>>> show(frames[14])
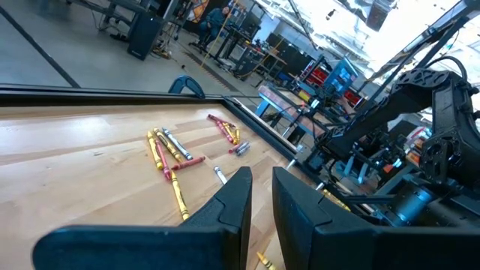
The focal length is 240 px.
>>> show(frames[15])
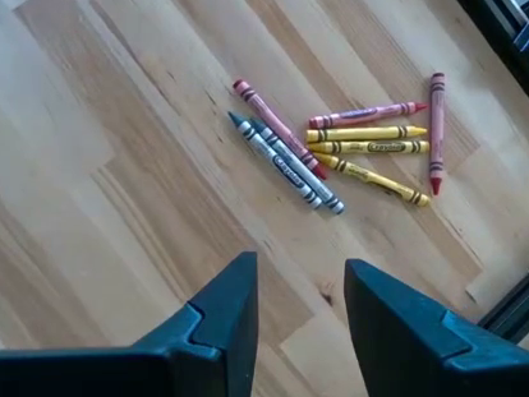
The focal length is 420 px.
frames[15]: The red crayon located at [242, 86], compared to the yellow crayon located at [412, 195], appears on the left side in the image.
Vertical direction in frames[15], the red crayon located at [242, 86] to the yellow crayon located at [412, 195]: down.
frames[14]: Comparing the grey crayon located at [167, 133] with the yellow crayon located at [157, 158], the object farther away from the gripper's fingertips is the grey crayon.
